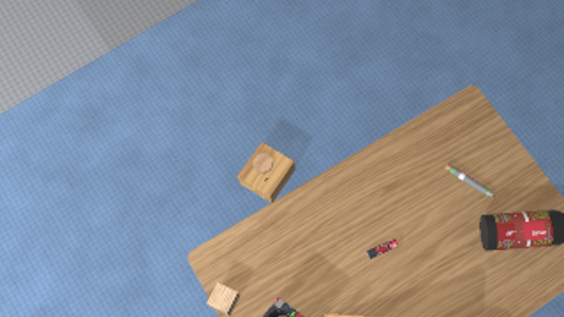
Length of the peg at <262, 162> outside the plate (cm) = 0.7 cm
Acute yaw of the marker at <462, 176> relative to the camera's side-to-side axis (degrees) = 36°
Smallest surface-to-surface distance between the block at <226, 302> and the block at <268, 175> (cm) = 15.3 cm
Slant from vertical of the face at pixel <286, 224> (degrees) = 90°
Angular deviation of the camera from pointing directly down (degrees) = 20°
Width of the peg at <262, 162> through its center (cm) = 3.2 cm
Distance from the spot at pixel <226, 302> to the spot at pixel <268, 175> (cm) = 20.6 cm
